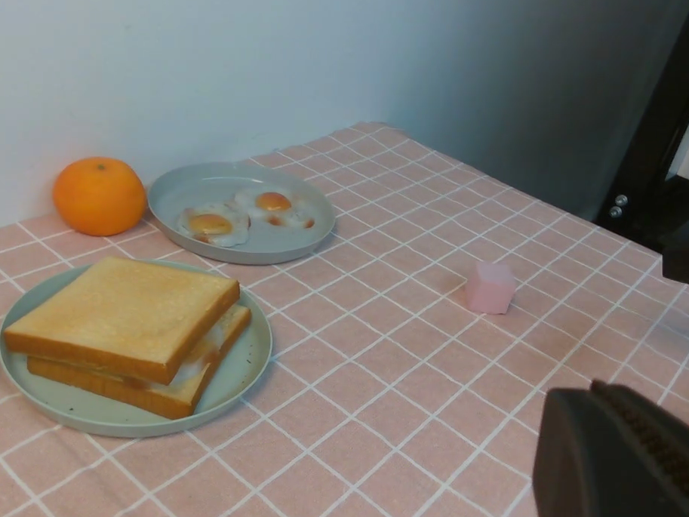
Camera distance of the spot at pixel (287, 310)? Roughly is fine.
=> Approx. 24 inches
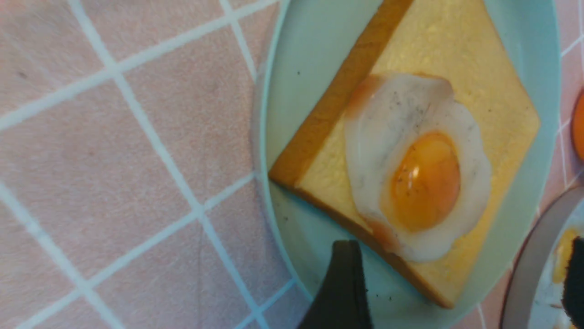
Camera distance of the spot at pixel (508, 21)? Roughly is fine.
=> Approx. 9 inches
